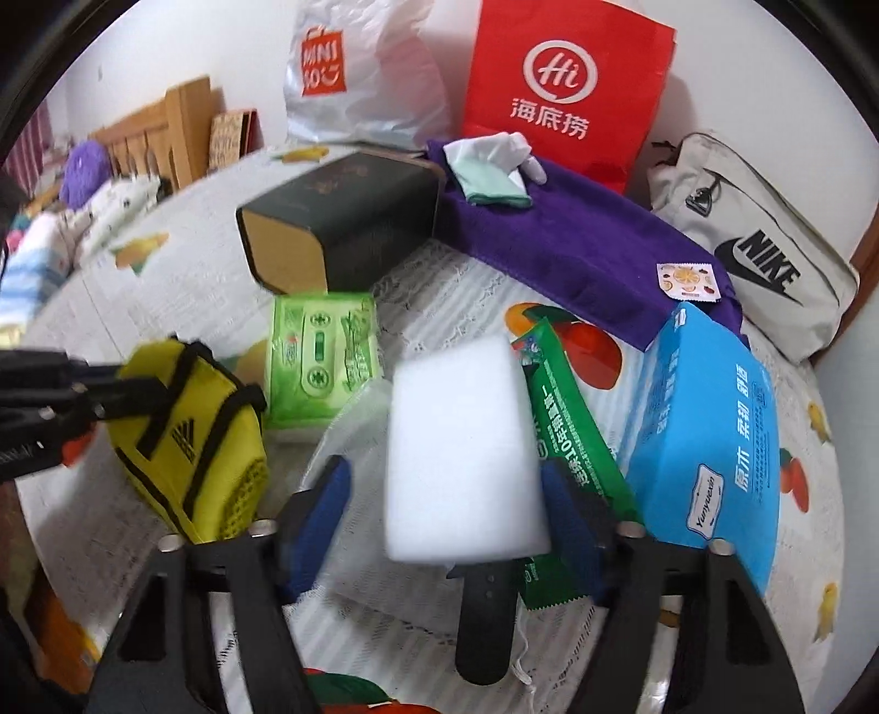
Operator: Suppose the image is cut down the middle and the two halves trade places. Would the blue tissue pack then sit in the left-hand half?
A: yes B: no
Robot: A: yes
Operator: If the image were displayed upside down on a monitor, which of the small fruit-print packet at (x=682, y=281) or the white sponge block at (x=462, y=494) would a viewer see further down the screen?
A: the white sponge block B: the small fruit-print packet
Robot: B: the small fruit-print packet
Operator: With left and right reversed by mistake, which of the white sponge block at (x=462, y=494) or the blue tissue pack would be picked as 'the one on the left'?
A: the white sponge block B: the blue tissue pack
Robot: B: the blue tissue pack
Operator: Numbering the items starting from the image's right edge, which gets number 1, the small fruit-print packet at (x=682, y=281) or the white sponge block at (x=462, y=494)?
A: the white sponge block B: the small fruit-print packet
Robot: B: the small fruit-print packet
Operator: If the camera's near clipping plane were pushed steadily outward, which of the blue tissue pack or the small fruit-print packet at (x=682, y=281) would get clipped first?
A: the small fruit-print packet B: the blue tissue pack
Robot: B: the blue tissue pack
Operator: Does the blue tissue pack fall short of being as close to the camera as the small fruit-print packet at (x=682, y=281)?
A: yes B: no
Robot: B: no
